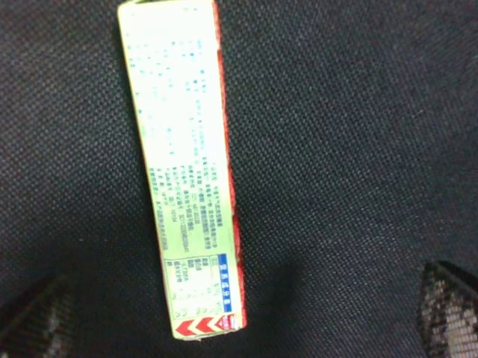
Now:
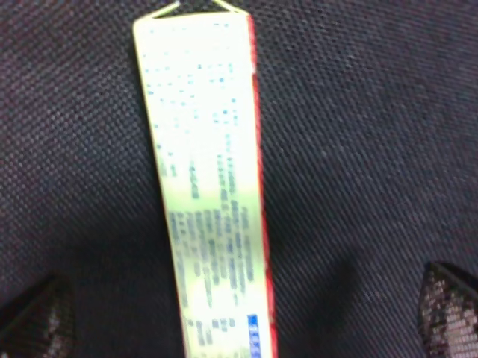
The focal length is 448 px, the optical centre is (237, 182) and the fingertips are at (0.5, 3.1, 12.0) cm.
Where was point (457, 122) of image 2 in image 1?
[392, 93]
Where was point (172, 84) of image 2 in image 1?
[150, 58]
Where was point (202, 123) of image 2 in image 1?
[176, 91]
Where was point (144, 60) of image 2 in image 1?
[127, 38]
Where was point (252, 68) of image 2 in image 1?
[217, 45]
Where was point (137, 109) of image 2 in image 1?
[120, 81]
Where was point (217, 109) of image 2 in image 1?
[189, 79]
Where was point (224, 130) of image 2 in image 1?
[195, 96]
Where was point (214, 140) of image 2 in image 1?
[187, 106]
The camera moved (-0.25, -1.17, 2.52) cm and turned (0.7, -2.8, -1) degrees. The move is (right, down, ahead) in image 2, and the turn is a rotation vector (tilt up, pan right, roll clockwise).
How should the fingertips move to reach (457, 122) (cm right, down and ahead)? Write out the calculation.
Same point in image 1: (392, 93)
Lens distortion: small
Without the rotation = (392, 93) rotated by (-0.7, 2.8, 1) degrees = (418, 100)
Shift in x = 418 - 457 = -39 px
Pixels from centre = 418 - 237 = 181 px
Depth = (focal length * move right - pixels from centre * move ahead) / shift = (448 * (-0.25) - 181 * 2.52) / (-39) = (-112 - 456.12) / (-39) = -568.12 / (-39) = 14.6 cm
Right of the camera = (x - centre x) * depth / focal length = (457 - 237) * 14.6 / 448 = 7.2 cm
Down from the camera = (y - centre y) * depth / focal length = (122 - 182) * 14.6 / 448 = -2.0 cm
Offset = (right, down, depth) - fingertips = (7.2, -2.0, 14.6) - (0.5, 3.1, 12.0) = (6.7, -5.1, 2.6) cm
Between the fingers? no
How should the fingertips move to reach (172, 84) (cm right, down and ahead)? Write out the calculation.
Same point in image 1: (150, 58)
Lens distortion: small
Without the rotation = (150, 58) rotated by (-0.7, 2.8, 1) degrees = (175, 64)
Shift in y = 64 - 84 = -20 px
Pixels from centre = 64 - 182 = -118 px
Depth = (focal length * move down - pixels from centre * move ahead) / shift = (448 * (-1.17) - (-118) * 2.52) / (-20) = (-524.16 - (-297.36)) / (-20) = -226.8 / (-20) = 11.3 cm
Right of the camera = (x - centre x) * depth / focal length = (172 - 237) * 11.3 / 448 = -1.6 cm
Down from the camera = (y - centre y) * depth / focal length = (84 - 182) * 11.3 / 448 = -2.5 cm
Offset = (right, down, depth) - fingertips = (-1.6, -2.5, 11.3) - (0.5, 3.1, 12.0) = (-2.1, -5.6, -0.7) cm
Between the fingers? no
